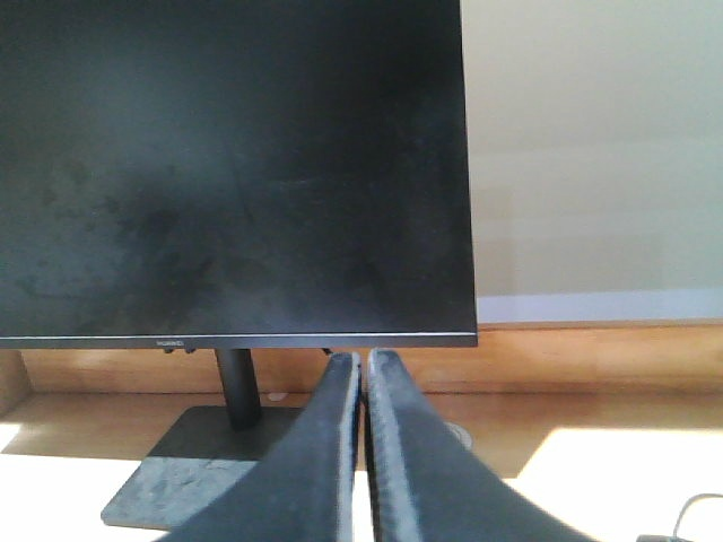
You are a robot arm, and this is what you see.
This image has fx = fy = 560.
Next: the surface at (392, 457) or the surface at (713, 381), which is closer to the camera?
the surface at (392, 457)

How far into the scene is the surface at (110, 256), counting from the camera? I need it in centimeters.
about 49.9 centimetres

Figure out the depth difference between the surface at (127, 216) and the closer surface at (351, 71)
I need it in centimeters.
about 8.6 centimetres

